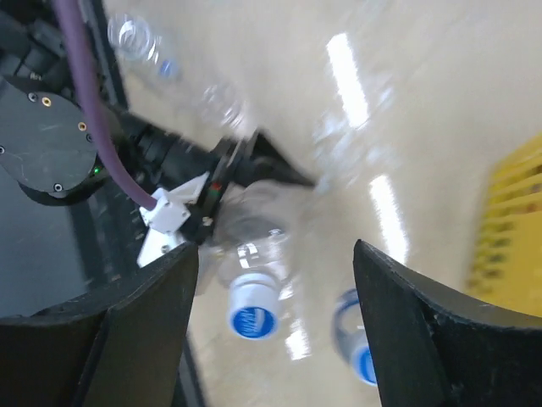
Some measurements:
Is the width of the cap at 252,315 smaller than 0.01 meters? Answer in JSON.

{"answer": false}

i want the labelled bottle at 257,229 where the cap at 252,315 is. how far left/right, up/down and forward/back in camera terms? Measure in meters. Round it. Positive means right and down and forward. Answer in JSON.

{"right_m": 0.00, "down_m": 0.05, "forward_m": -0.04}

